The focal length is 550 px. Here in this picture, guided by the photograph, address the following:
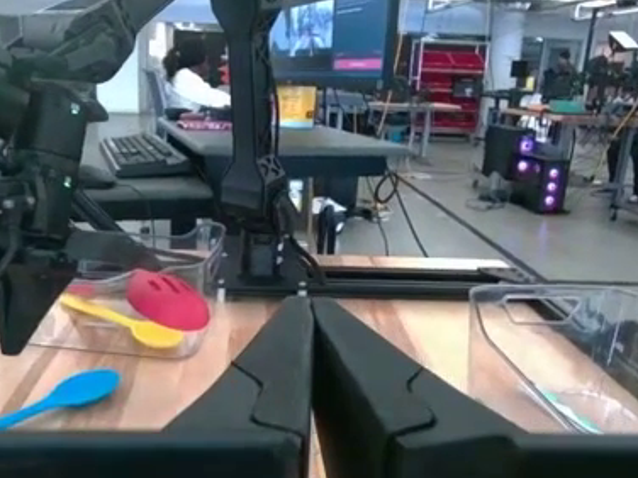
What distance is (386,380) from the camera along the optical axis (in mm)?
70

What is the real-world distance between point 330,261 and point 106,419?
0.459 m

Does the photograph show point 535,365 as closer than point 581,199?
Yes

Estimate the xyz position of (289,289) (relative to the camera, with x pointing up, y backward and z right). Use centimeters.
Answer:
(-6.6, -73.1, -4.1)

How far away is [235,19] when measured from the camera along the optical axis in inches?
24.09

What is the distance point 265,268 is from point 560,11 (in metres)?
5.692

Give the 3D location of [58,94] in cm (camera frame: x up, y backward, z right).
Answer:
(11.3, -40.4, -20.2)

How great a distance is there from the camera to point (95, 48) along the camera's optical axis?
0.413 metres

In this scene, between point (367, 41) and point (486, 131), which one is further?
point (486, 131)

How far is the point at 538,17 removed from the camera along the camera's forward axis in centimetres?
547.4

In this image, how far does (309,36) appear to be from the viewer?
1.110 meters

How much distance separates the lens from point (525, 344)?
666 millimetres

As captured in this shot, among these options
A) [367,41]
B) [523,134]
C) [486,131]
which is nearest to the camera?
[367,41]

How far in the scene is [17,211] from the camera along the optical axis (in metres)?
0.371

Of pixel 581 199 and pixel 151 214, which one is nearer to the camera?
pixel 151 214

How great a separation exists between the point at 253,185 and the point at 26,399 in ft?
1.150

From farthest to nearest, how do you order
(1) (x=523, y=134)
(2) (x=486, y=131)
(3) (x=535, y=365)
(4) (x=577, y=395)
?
1. (2) (x=486, y=131)
2. (1) (x=523, y=134)
3. (3) (x=535, y=365)
4. (4) (x=577, y=395)

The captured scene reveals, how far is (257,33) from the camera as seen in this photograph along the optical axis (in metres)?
0.615

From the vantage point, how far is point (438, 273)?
2.746 ft

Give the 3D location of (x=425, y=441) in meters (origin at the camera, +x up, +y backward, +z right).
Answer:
(-0.020, -0.055, 0.010)

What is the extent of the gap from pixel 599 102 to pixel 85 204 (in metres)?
4.969

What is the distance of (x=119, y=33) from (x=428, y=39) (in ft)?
17.662

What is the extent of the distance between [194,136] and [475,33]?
5.020 meters
